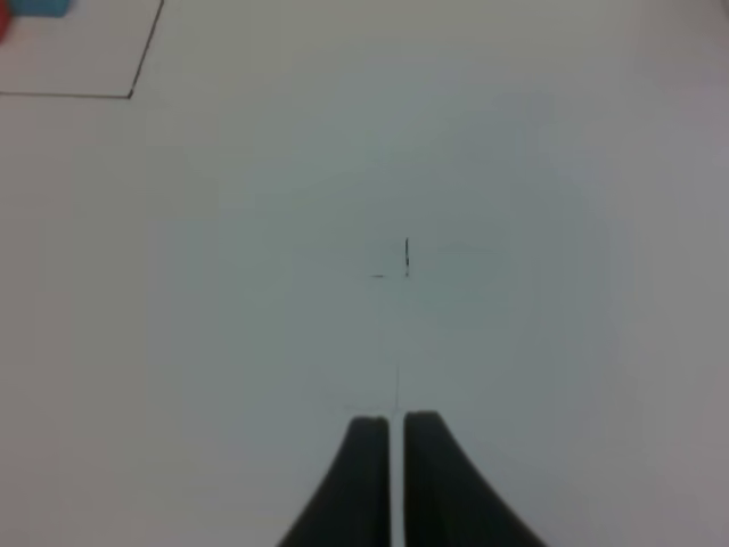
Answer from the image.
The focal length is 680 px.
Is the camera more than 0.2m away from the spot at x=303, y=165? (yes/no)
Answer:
yes
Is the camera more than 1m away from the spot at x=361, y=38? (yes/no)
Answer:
no
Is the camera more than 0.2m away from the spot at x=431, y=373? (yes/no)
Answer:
yes
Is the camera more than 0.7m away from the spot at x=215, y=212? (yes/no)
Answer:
no
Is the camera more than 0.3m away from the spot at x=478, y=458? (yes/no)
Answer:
yes
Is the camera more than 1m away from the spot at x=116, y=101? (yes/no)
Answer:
no
